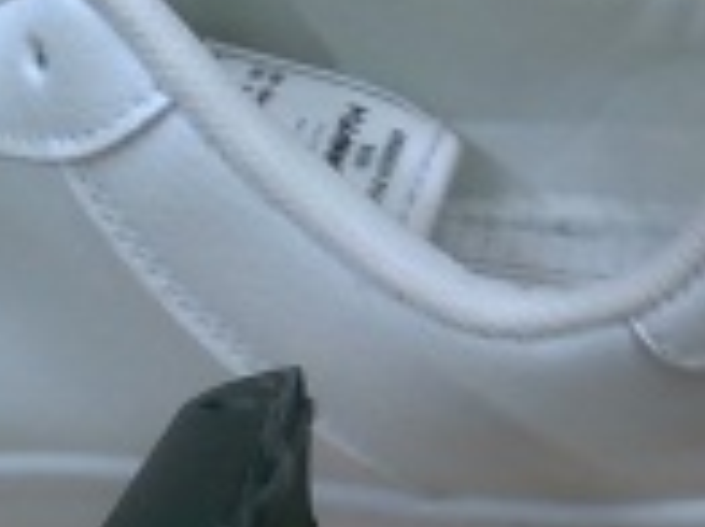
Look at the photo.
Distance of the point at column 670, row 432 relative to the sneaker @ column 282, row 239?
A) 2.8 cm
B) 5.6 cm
B)
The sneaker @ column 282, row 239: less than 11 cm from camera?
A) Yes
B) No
B)
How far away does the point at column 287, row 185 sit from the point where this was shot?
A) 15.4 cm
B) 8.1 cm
A)
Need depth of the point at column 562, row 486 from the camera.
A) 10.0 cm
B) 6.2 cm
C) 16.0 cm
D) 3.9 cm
C)
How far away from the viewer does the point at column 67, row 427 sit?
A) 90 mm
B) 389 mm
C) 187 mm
C)
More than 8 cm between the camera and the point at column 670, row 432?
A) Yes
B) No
A)
